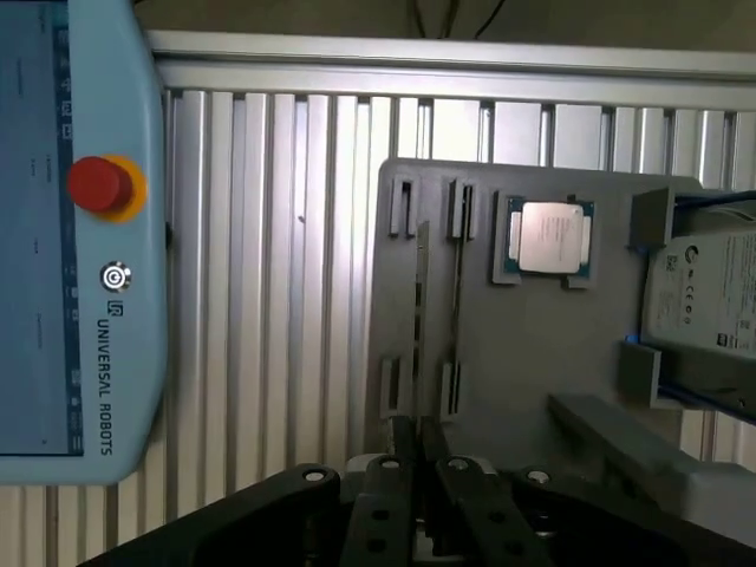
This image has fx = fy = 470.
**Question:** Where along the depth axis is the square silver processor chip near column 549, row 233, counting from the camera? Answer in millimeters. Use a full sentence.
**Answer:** Seen from the camera, the square silver processor chip near column 549, row 233 lies at a depth of 278 mm.

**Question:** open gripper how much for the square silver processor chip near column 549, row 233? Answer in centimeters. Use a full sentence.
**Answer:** From the image, the width of the square silver processor chip near column 549, row 233 is estimated at 4.8 cm.

